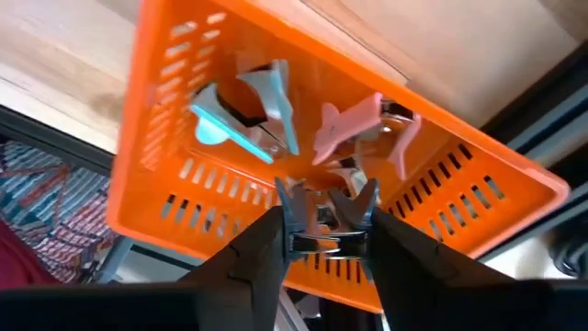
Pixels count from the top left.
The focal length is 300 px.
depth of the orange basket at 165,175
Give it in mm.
Roughly 144 mm.
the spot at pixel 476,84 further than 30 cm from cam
nope
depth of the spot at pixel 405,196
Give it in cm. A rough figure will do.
17 cm, roughly.
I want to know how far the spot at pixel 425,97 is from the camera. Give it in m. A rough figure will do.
It's 0.15 m away.
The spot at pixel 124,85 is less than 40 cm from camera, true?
yep
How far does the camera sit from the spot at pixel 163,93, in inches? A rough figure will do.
Somewhere near 4 in.
